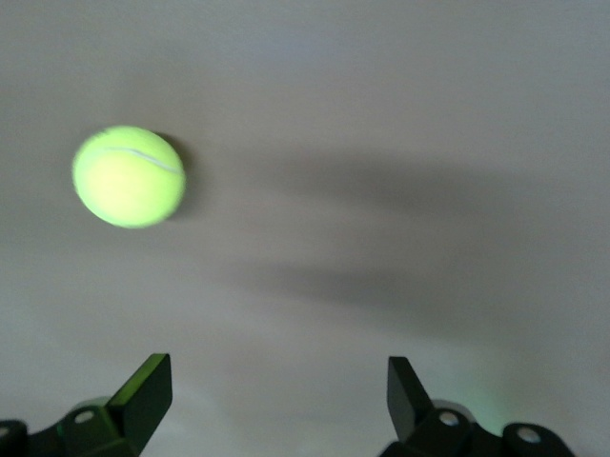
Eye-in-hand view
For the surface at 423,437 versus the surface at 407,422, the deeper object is the surface at 407,422.
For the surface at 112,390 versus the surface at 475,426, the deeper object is the surface at 112,390.
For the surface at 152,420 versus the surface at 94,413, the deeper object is the surface at 152,420.
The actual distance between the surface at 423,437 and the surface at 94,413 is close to 9.3 cm.
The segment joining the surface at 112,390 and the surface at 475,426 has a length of 30.7 cm.
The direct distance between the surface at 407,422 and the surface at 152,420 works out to 9.0 cm.
